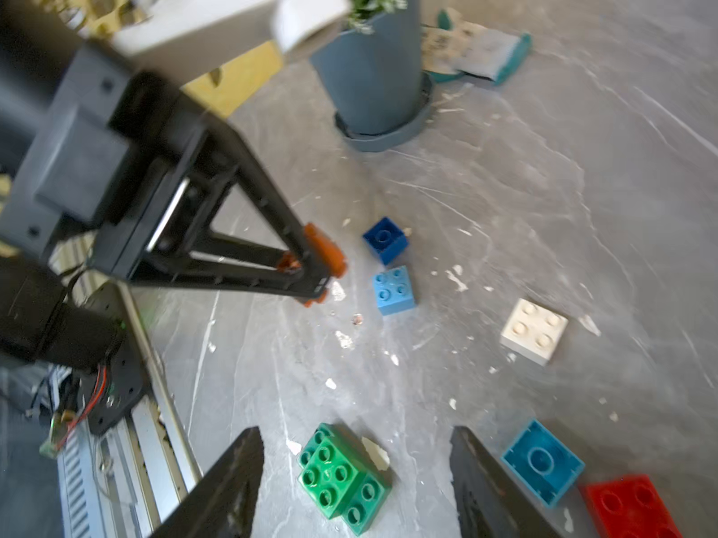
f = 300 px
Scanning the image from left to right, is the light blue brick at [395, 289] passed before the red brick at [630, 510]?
Yes.
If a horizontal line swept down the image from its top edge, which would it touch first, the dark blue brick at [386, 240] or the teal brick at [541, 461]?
The dark blue brick.
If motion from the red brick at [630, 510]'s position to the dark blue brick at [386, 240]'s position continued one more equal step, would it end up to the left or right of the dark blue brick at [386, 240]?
Left.
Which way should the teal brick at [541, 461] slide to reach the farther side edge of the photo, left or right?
Left.
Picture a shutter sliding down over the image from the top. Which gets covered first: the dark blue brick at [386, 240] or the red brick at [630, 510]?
The dark blue brick.
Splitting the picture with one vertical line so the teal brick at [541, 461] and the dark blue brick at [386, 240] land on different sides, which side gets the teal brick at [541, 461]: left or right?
Right.
